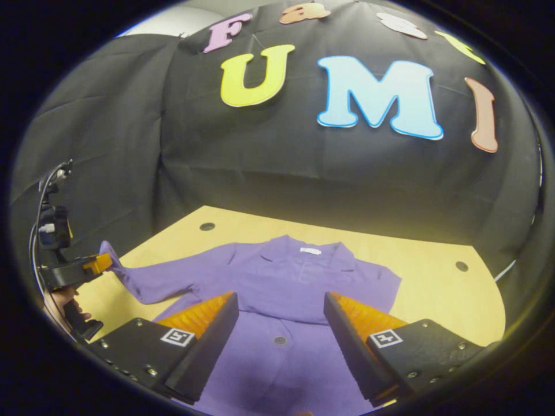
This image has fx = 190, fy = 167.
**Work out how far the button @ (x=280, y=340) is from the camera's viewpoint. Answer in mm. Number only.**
209

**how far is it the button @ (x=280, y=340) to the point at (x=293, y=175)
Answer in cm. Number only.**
50.4

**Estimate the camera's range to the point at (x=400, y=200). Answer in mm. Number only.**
455

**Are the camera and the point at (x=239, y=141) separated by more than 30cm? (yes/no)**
Yes

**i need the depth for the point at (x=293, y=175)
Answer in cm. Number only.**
57.8

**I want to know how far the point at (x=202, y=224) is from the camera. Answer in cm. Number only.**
63.0

